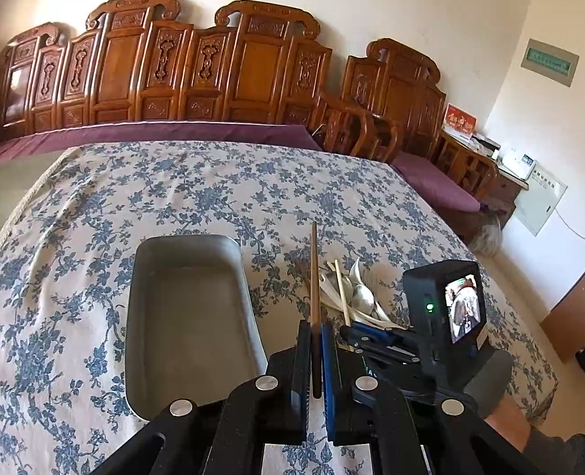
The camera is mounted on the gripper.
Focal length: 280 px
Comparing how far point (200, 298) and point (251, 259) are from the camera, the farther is point (251, 259).
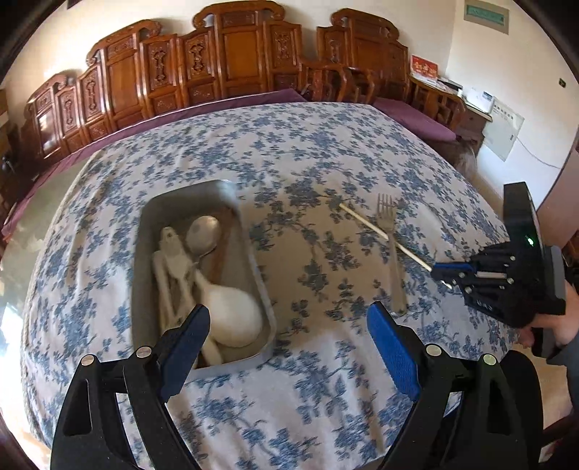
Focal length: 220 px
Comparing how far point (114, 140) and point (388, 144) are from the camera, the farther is point (114, 140).
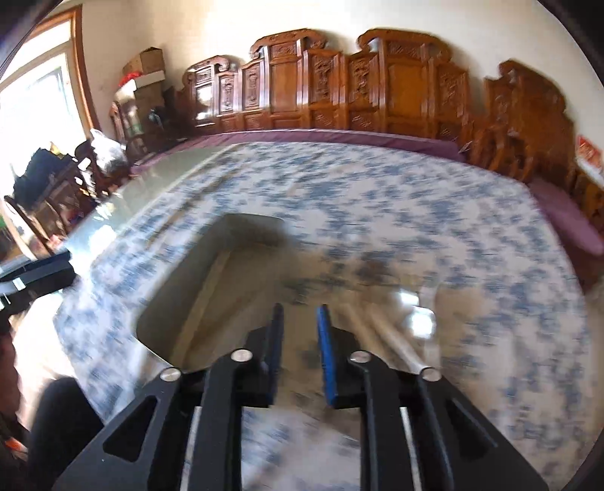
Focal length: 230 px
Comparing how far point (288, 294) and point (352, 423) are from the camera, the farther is point (288, 294).
